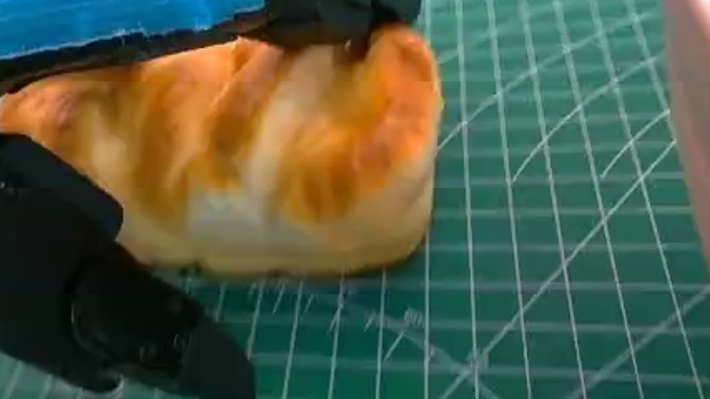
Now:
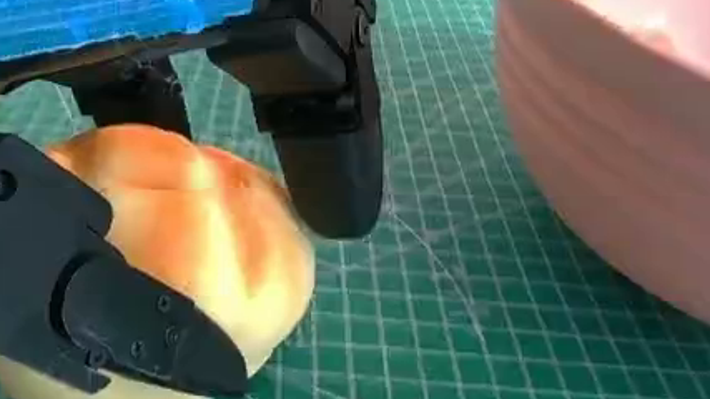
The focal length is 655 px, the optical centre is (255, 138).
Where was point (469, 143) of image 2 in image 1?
[689, 228]
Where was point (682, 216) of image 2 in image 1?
out of view
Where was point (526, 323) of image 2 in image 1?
out of view
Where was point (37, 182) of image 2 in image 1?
on the gripper
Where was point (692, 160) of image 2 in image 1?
out of view
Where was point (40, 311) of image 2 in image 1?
on the gripper
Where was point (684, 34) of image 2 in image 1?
out of view
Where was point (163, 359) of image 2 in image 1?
on the gripper
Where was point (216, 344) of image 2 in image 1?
on the gripper
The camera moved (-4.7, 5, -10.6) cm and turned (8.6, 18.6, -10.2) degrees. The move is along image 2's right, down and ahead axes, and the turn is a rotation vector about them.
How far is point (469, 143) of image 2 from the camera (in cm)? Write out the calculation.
Match in image 1: (689, 228)
Lens distortion: small
Without the rotation = (689, 228) rotated by (-8.6, -18.6, 10.2) degrees = (413, 363)
Shift in y = 363 - 143 = 220 px
Pixels from centre = 363 - 138 = 225 px
Depth = (focal length * move down - pixels from centre * move ahead) / shift = (655 * 5 - 225 * (-10.6)) / 220 = (3275 - (-2385)) / 220 = 5660 / 220 = 25.7 cm
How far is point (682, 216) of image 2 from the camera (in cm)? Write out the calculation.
Match in image 1: out of view, so can't triangulate
Depth ≈ 14.4 cm
